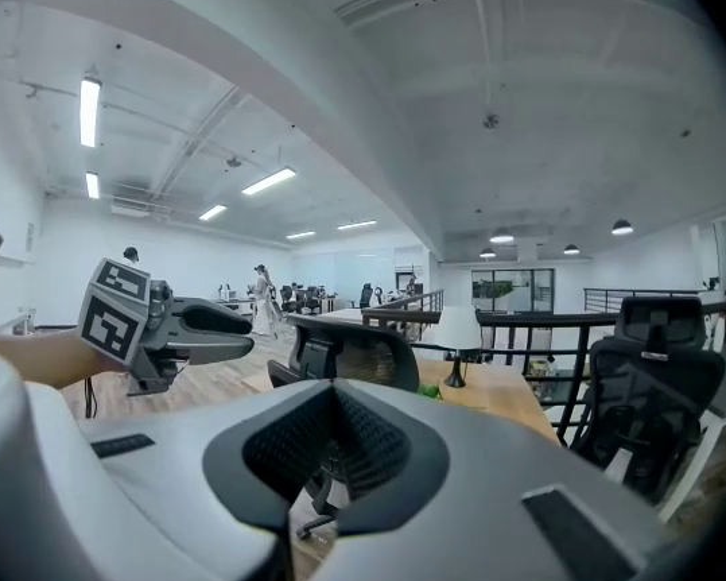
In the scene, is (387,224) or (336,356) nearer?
(336,356)

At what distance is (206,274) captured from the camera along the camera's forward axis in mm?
4682

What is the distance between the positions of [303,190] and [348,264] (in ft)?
7.30

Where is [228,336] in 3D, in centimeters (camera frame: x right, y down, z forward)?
(-16.1, 5.8, 21.2)

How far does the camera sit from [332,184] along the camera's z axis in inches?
156.57

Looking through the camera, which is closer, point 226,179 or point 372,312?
point 372,312

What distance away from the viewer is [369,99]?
135.6cm

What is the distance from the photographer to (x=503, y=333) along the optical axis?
555.0 cm

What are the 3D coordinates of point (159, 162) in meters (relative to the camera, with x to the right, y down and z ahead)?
(-3.543, -2.242, 2.124)

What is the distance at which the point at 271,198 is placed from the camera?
4.44 meters

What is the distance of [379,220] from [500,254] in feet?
11.76

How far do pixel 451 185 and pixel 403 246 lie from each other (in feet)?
6.55

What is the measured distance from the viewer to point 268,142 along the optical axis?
2.49m

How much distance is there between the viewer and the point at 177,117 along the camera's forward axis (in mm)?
1409

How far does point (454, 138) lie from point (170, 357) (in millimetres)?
3513

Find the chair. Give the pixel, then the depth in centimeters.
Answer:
[350, 352], 40.7 centimeters

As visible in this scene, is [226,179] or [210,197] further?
[210,197]

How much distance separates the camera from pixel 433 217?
4.11 metres
